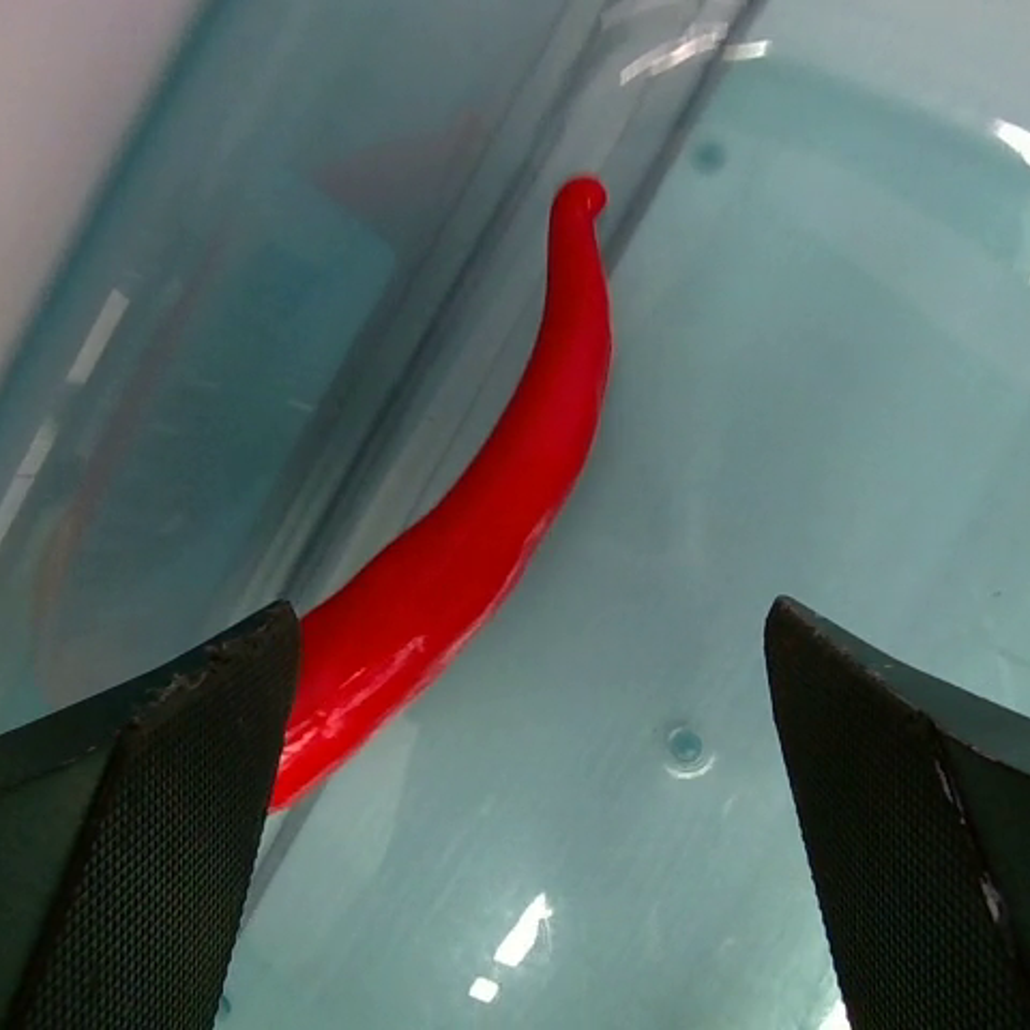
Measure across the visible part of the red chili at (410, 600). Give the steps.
Actual size ≈ 12.3 cm
Edges: (286, 808), (604, 276)
Size in pixels = √((604 - 286)² + (808 - 276)²) = 620 px
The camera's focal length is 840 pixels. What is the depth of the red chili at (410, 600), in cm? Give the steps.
Distance from the camera = focal length · actual size / size in pixels = 840 · 12.3 / 620 = 16.7 cm
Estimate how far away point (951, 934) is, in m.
0.082
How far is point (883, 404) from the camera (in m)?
0.181
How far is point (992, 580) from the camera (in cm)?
17.9
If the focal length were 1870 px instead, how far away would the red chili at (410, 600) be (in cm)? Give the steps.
Distance from the camera = focal length · actual size / size in pixels = 1870 · 12.3 / 620 = 37.1 cm
